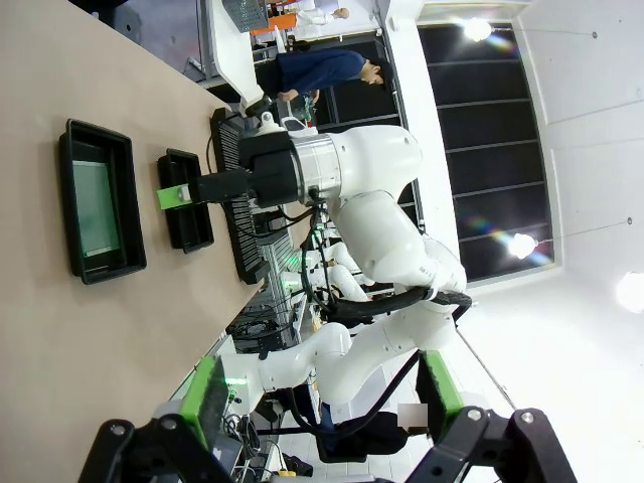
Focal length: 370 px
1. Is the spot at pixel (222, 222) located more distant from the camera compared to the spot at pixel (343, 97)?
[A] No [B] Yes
A
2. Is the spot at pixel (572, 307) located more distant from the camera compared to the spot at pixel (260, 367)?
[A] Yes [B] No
A
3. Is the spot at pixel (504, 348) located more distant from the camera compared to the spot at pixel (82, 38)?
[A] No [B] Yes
B
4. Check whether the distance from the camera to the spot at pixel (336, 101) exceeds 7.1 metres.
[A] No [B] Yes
A
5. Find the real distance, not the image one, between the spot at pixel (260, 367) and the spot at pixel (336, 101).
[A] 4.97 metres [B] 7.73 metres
A
